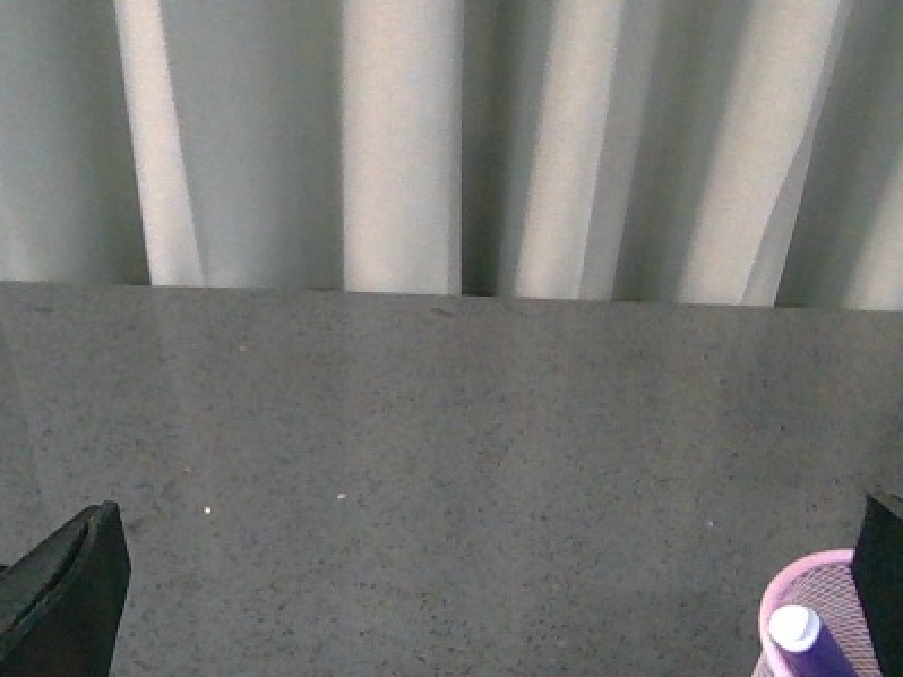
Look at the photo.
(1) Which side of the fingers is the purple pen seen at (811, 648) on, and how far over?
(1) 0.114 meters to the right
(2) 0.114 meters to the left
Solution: (1) 0.114 meters to the right
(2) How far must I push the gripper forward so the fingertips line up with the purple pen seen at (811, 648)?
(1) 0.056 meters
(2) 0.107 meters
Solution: (2) 0.107 meters
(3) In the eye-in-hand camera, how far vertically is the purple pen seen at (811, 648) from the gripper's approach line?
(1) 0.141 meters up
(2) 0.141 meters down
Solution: (2) 0.141 meters down
